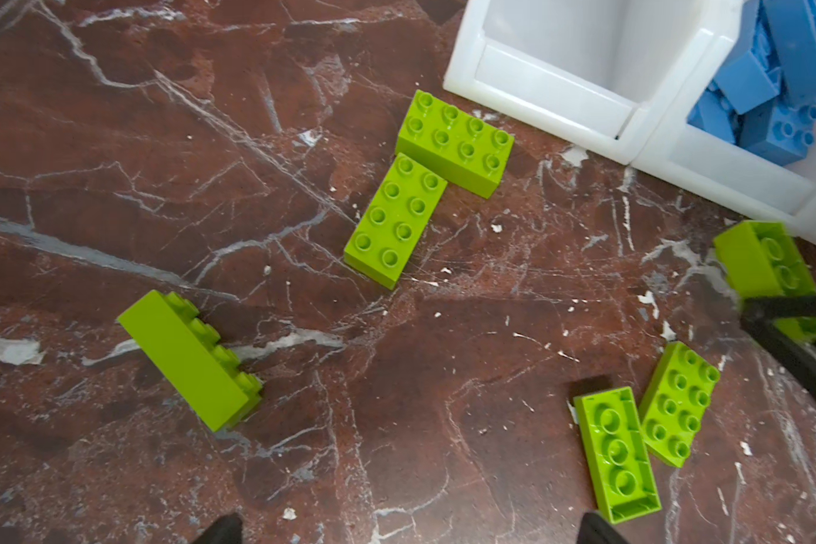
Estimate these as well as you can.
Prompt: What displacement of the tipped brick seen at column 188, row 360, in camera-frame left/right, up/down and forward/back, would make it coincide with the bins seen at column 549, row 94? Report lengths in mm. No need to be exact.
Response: right: 176, up: 134, forward: 47

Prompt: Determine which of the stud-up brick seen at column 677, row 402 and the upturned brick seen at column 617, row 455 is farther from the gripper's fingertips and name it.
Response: stud-up brick

